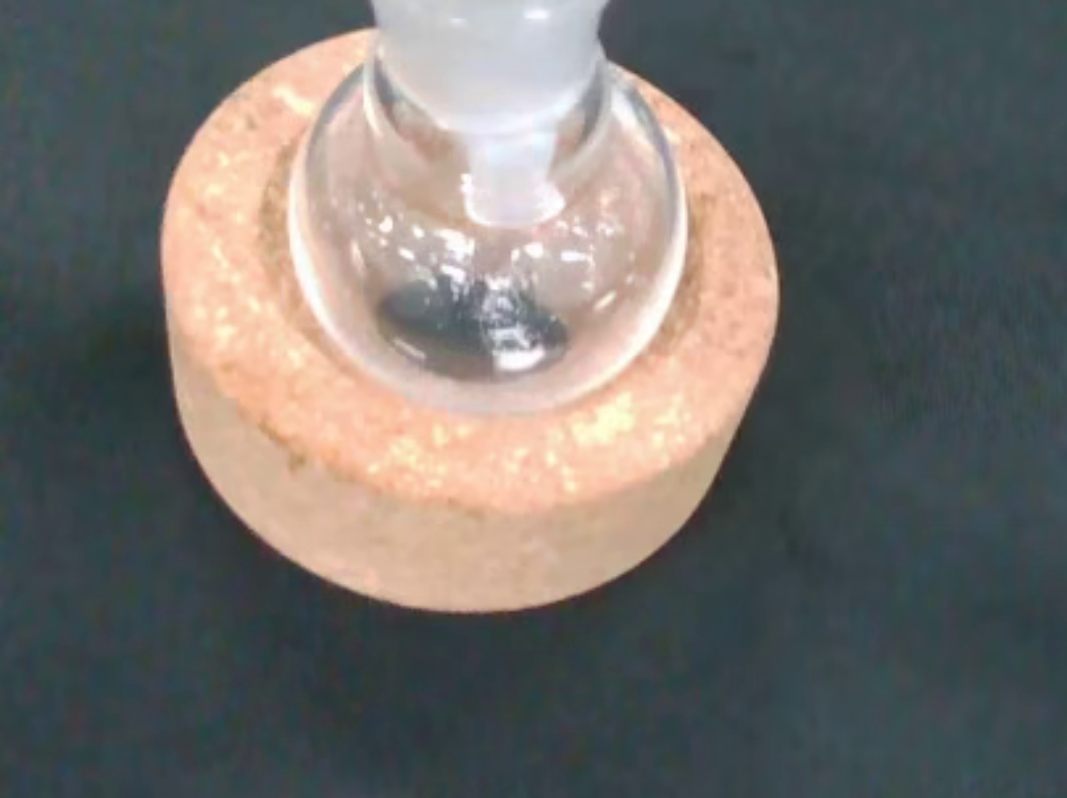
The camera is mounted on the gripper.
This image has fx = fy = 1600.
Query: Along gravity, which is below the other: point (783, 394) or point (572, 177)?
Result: Point (783, 394)
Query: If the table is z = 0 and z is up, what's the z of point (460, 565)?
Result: 15 millimetres
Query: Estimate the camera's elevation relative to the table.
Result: 195 millimetres
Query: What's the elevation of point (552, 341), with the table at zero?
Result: 36 millimetres
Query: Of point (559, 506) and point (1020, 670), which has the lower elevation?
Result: Point (1020, 670)
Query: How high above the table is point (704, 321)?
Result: 31 millimetres
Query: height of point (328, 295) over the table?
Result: 34 millimetres
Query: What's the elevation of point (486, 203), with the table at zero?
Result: 51 millimetres
